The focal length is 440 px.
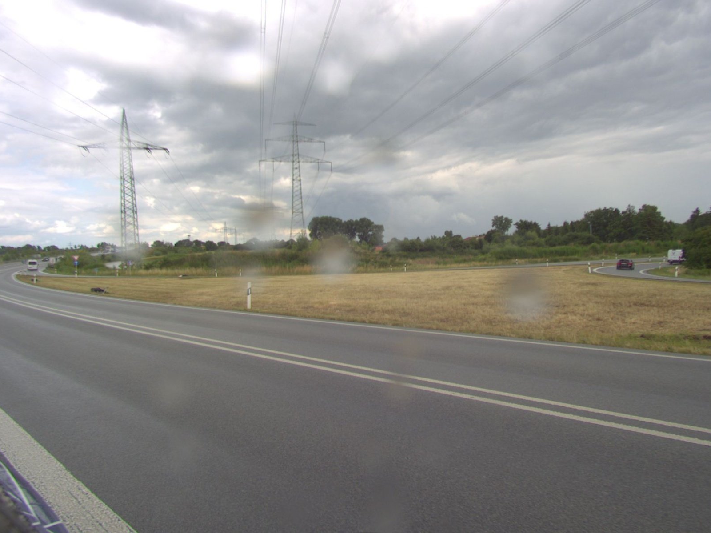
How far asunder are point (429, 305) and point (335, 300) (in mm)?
5454

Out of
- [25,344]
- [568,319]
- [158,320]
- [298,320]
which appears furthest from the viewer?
[158,320]

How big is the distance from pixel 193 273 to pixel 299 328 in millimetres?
72004

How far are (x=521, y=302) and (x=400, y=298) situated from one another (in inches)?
234

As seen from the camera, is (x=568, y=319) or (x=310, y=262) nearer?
(x=568, y=319)

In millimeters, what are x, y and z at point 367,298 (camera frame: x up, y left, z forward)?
(-1492, -597, 21212)

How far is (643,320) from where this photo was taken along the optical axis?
1110cm

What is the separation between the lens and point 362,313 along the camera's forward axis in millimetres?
15485

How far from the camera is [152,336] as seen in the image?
10.3 meters

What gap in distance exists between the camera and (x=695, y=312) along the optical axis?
39.4 ft

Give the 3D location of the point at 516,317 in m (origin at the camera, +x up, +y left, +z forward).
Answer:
(-1.43, -4.68, 12.76)

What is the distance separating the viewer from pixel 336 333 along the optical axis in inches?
411

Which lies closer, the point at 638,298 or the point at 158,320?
the point at 158,320

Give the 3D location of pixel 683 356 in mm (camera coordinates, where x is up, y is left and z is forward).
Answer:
(-1355, -5061, 6708)

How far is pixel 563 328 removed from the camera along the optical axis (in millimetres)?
10866

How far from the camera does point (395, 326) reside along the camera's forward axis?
11.7 meters

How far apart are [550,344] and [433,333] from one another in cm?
248

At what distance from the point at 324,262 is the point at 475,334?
70.0 meters

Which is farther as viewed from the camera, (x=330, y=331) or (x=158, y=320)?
(x=158, y=320)

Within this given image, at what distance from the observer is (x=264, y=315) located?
49.7 feet

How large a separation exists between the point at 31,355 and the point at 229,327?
14.8ft

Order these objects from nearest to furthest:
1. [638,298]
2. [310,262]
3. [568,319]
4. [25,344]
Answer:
[25,344]
[568,319]
[638,298]
[310,262]

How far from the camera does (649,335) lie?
952cm
